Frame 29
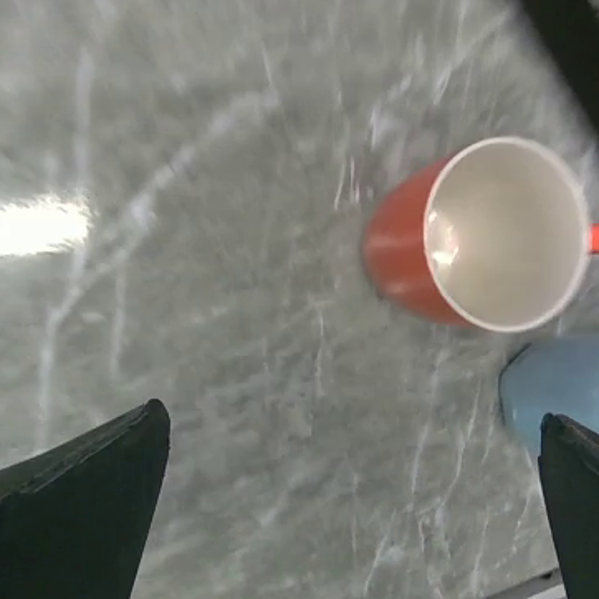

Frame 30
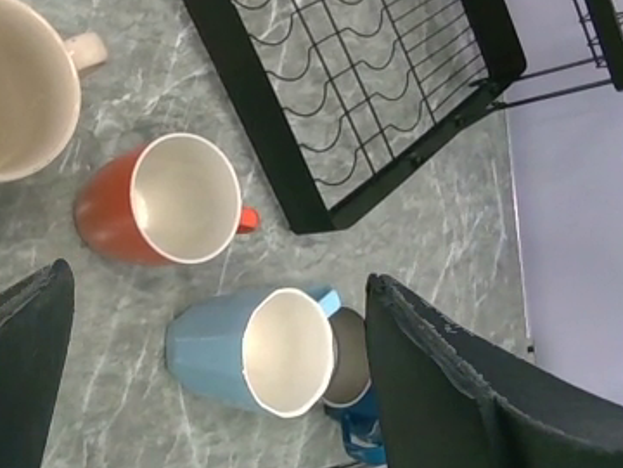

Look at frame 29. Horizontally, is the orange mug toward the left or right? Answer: right
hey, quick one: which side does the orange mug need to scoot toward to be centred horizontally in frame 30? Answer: right
